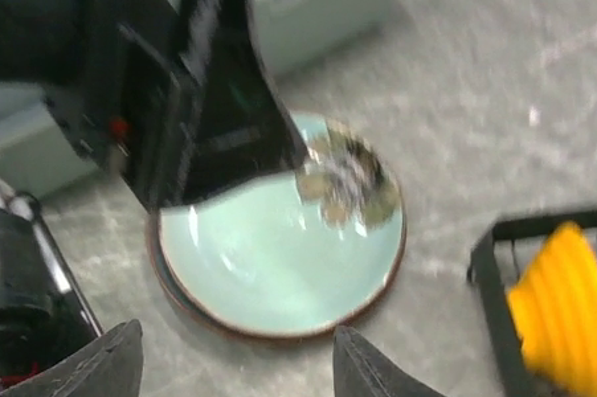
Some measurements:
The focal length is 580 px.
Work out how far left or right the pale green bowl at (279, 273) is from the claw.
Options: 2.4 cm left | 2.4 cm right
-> 2.4 cm right
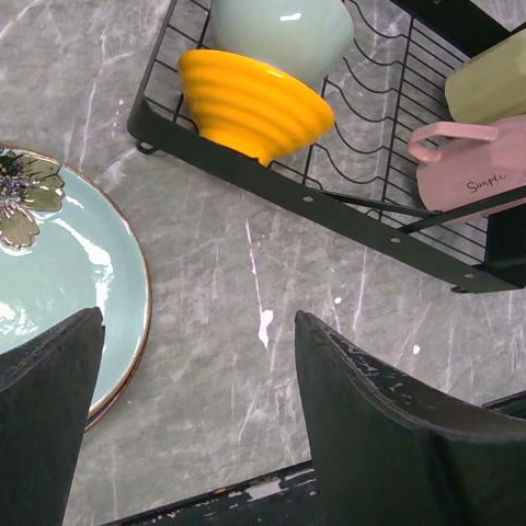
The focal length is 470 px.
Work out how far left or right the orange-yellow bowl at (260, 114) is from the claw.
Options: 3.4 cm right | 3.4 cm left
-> 3.4 cm right
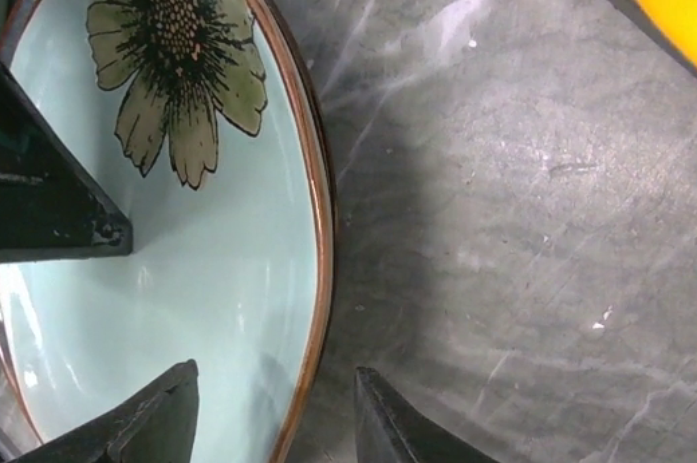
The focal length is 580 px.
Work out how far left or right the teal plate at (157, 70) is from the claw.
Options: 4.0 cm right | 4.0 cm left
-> 4.0 cm left
